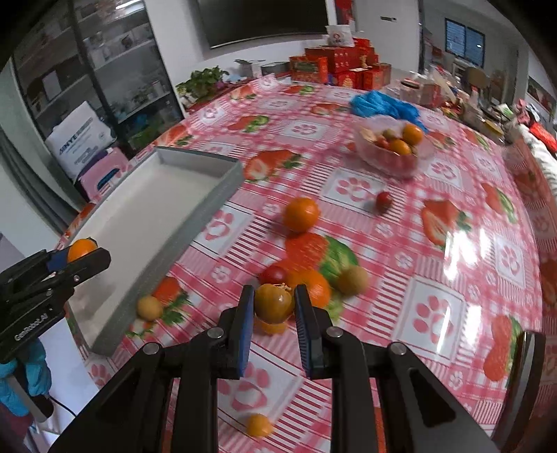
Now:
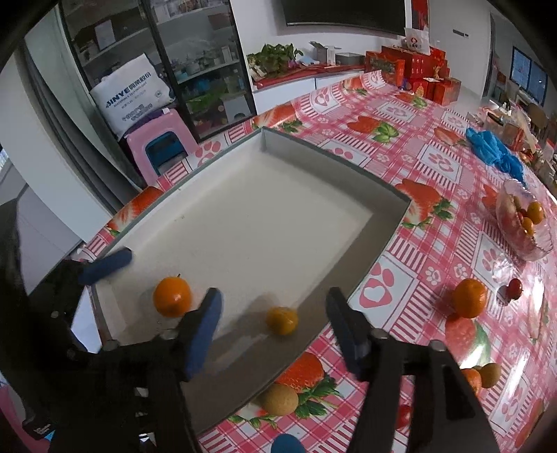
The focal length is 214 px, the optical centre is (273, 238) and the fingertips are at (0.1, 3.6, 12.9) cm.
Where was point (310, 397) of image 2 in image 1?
[172, 309]
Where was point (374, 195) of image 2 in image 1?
[220, 169]
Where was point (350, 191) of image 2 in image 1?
[208, 172]
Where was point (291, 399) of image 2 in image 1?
[158, 311]
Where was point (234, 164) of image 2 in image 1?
[142, 177]
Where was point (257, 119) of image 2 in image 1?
[156, 142]
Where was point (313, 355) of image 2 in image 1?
[173, 277]
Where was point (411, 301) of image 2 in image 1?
[247, 230]
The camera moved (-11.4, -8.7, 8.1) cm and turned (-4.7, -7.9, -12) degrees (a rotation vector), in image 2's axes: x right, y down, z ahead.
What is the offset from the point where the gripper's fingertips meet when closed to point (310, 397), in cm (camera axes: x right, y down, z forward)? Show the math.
Same point in image 1: (172, 309)
Lens distortion: too large to triangulate
Depth by eye ~ 12.9 cm
Right of the camera ~ 2.8 cm
Down from the camera ~ 12.2 cm
From the fingertips = (right, down, depth) - fingertips = (2.8, 12.2, 12.9) - (0.1, 3.6, 12.9) = (2.7, 8.6, 0.0) cm
Would closing now pinch that exact spot? no
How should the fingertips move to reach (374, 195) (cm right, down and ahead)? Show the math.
Same point in image 1: (220, 169)
Lens distortion: too large to triangulate
Depth by eye ~ 19.9 cm
Right of the camera ~ 10.4 cm
Down from the camera ~ -4.4 cm
From the fingertips = (right, down, depth) - fingertips = (10.4, -4.4, 19.9) - (0.1, 3.6, 12.9) = (10.3, -8.0, 7.0) cm
Would closing now pinch that exact spot? no
